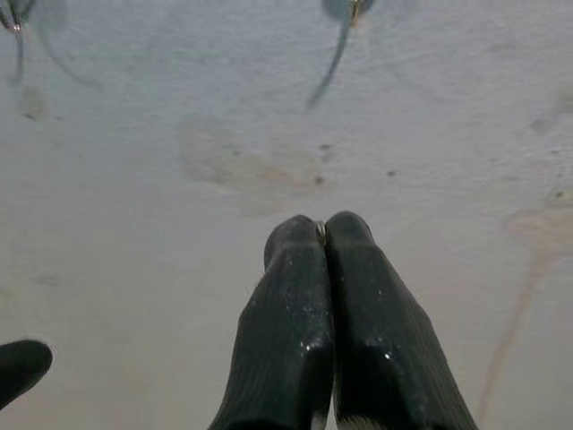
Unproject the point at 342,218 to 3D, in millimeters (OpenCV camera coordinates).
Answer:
(15, 2, 96)

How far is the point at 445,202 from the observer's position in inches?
11.00

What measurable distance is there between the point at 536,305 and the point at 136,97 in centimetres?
37.3

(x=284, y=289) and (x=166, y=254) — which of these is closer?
(x=284, y=289)

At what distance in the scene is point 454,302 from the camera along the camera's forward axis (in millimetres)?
321

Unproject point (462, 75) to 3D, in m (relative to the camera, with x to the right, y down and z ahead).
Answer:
(0.116, -0.089, 0.237)

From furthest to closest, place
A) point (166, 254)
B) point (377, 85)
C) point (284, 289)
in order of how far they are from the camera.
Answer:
point (166, 254), point (377, 85), point (284, 289)

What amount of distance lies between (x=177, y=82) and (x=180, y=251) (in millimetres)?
154

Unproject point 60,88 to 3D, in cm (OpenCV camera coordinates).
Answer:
(-17.9, -9.8, 28.6)

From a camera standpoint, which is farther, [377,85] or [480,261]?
[480,261]

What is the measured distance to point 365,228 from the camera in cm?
9.4

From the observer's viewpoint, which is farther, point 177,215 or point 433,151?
point 177,215

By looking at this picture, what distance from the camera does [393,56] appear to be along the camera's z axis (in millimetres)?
239

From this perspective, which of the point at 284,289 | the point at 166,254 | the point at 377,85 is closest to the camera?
the point at 284,289

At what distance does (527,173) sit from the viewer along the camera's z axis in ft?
0.850

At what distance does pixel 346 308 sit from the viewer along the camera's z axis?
64mm

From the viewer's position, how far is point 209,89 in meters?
0.270

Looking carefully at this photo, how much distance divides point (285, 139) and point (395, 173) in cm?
8.8

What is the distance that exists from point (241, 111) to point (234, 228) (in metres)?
0.105

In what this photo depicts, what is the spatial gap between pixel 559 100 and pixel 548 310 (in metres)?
0.180

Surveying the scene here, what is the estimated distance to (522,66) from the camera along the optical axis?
22.9 centimetres

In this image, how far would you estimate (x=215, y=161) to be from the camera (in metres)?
0.297

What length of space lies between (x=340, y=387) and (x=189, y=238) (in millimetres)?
290
